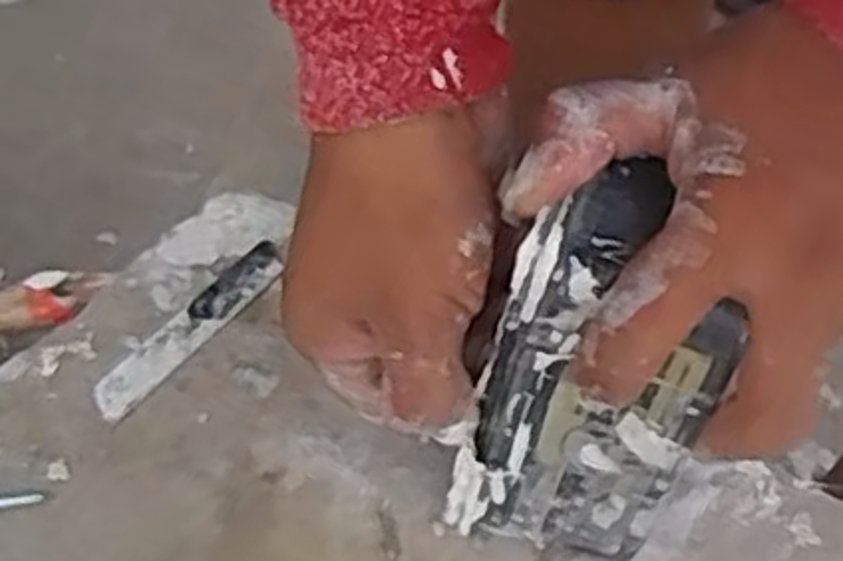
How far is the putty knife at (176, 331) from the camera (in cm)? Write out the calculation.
Edges: (97, 410), (281, 247)
Real span parallel to the image plane ≈ 9.5 cm
Apparent span = √((281 − 97)² + (410 − 247)²) = 246 px
Focal length ≈ 1180 px
Distance from the camera = focal length × real span / apparent span = 1180 × 9.5 / 246 = 45.6 cm
